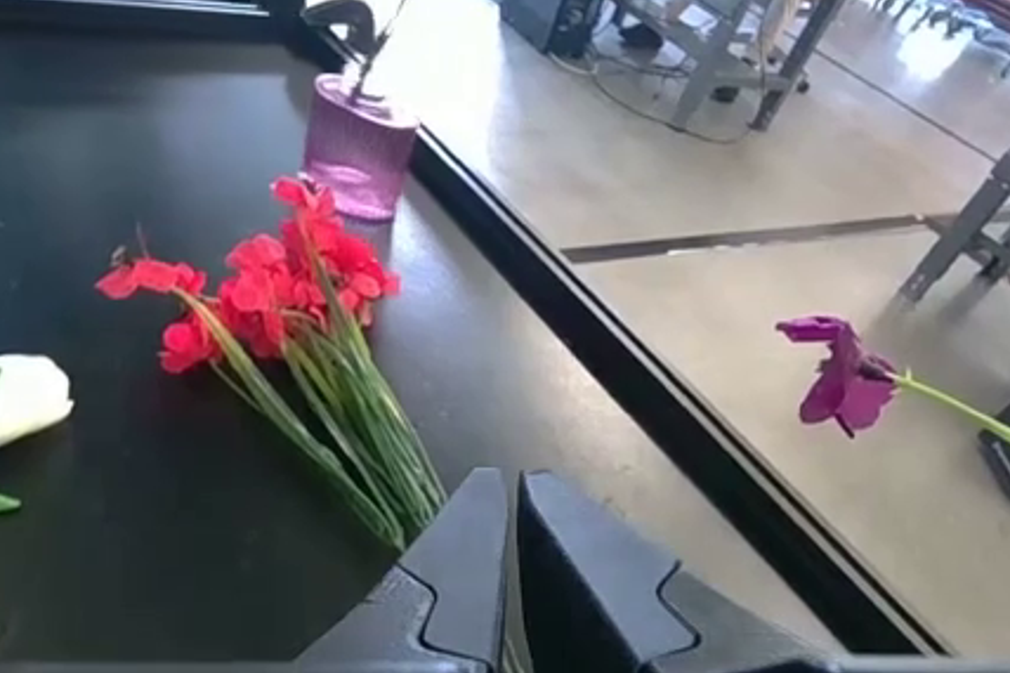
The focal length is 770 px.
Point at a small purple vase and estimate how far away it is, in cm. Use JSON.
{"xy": [359, 135], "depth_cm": 45.3}
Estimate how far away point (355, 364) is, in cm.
34.7
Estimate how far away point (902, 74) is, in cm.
455.3
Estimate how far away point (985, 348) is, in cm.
245.1
